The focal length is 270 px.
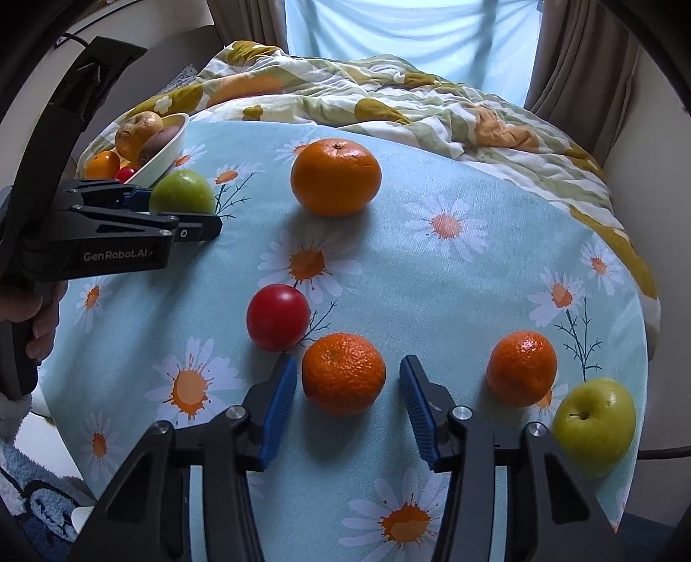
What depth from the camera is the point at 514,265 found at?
0.152 meters

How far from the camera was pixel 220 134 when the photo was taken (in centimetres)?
25.5

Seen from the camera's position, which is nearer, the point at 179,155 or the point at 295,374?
the point at 295,374

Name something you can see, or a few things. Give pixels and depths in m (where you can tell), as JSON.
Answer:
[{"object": "red tomato", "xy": [278, 317], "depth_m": 0.116}, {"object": "rumpled quilt", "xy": [388, 100], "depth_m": 0.665}, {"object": "big orange", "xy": [336, 176], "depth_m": 0.140}, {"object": "small green apple", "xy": [595, 425]}, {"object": "small tangerine", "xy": [343, 374], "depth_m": 0.097}]

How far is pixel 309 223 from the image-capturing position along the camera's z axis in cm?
17.3

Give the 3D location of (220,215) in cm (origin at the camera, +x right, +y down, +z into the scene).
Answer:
(-9.7, -6.2, 18.4)

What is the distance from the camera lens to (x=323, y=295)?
0.148 meters

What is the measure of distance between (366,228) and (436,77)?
108.7 centimetres

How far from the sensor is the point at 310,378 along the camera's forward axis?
0.331 ft

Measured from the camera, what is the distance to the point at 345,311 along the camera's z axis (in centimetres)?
14.3

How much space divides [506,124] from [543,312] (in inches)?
29.17

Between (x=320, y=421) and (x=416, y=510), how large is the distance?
0.067 meters

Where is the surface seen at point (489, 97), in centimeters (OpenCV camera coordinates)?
(54.8, -75.5, 69.0)

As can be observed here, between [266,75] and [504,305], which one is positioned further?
[266,75]

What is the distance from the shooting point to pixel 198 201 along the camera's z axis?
15.1 centimetres

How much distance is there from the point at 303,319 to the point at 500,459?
0.100m

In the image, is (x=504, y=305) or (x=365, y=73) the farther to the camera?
(x=365, y=73)

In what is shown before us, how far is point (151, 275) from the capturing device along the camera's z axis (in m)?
0.162
